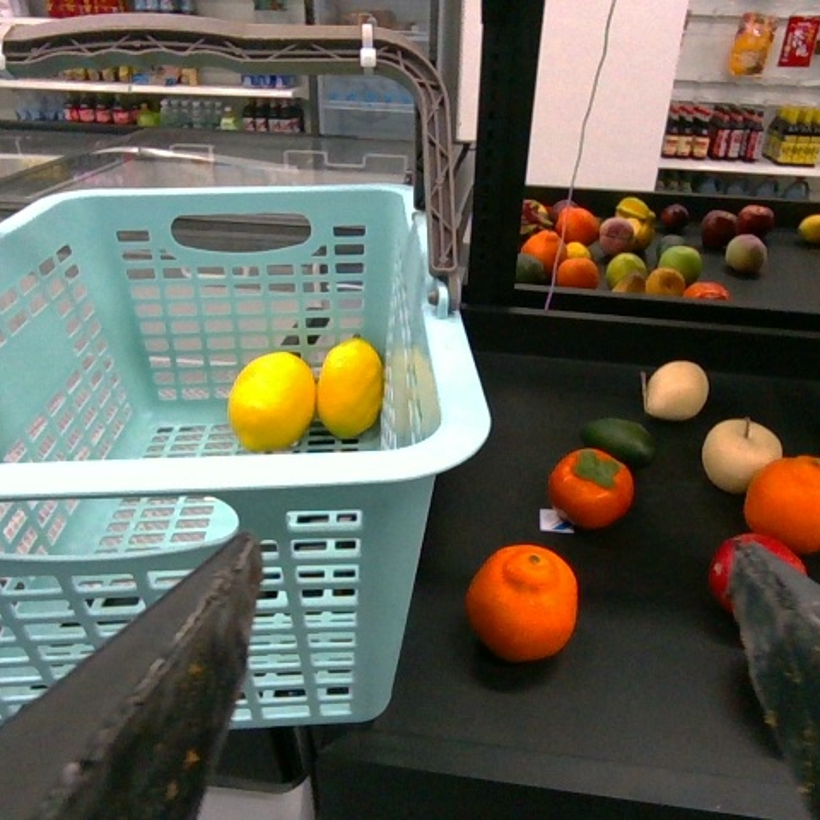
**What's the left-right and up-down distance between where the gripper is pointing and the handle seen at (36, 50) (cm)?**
18.2 cm to the left and 6.0 cm up, roughly.

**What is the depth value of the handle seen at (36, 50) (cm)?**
Depth: 29.5 cm.

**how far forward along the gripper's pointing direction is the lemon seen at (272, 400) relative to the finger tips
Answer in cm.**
Roughly 36.9 cm.

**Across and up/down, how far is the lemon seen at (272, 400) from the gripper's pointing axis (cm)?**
In the end effector's frame, pointing the fingers straight at the lemon seen at (272, 400) calls for a shift of 12.7 cm to the left and 17.4 cm down.

